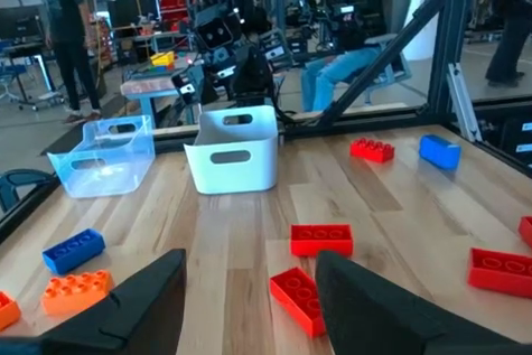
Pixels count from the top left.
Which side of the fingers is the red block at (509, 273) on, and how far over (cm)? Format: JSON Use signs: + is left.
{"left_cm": -23}

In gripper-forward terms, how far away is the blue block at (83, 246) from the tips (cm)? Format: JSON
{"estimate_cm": 29}

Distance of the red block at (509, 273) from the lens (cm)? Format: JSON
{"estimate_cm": 30}

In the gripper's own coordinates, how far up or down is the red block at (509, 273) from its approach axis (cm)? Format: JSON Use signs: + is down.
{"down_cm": 10}

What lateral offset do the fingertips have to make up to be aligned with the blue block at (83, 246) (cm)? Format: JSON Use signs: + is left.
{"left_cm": 18}

